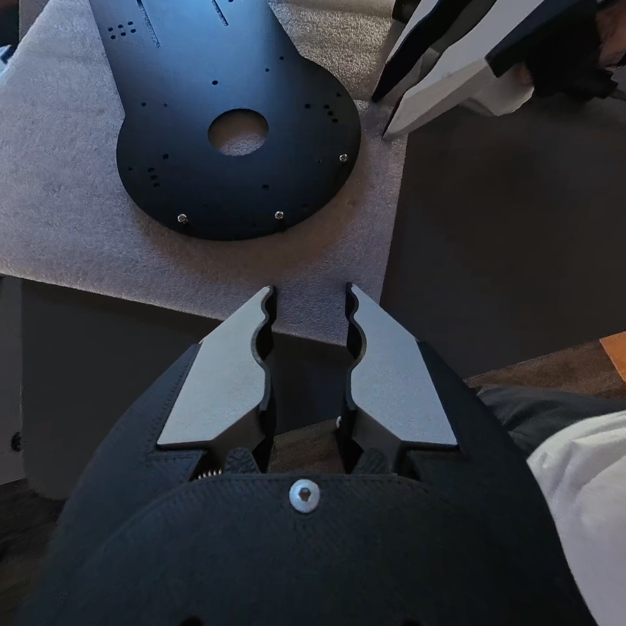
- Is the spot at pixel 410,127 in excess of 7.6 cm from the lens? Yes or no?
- yes
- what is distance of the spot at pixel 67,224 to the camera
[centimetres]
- 16.4 cm from the camera.
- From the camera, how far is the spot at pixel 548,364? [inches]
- Looks like 43.8 in.
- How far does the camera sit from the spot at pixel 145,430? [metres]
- 0.066 m or so.
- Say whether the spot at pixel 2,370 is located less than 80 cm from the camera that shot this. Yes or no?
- yes
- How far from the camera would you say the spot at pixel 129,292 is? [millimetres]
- 153 mm from the camera.
